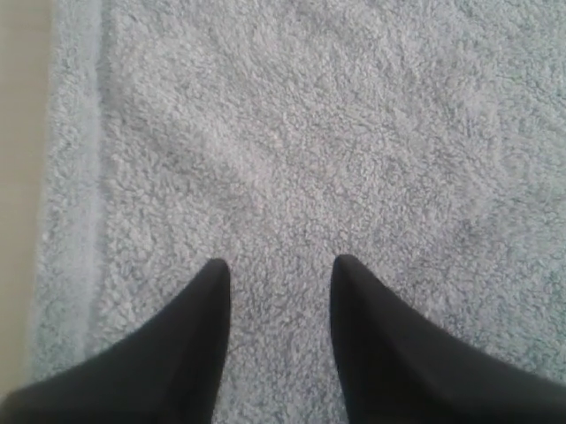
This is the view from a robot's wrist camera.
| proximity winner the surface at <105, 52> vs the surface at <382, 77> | surface at <105, 52> |
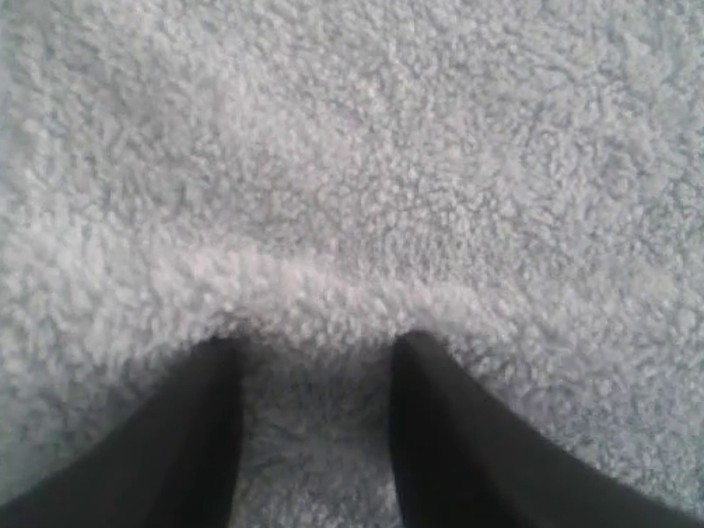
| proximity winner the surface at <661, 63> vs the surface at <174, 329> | surface at <174, 329> |
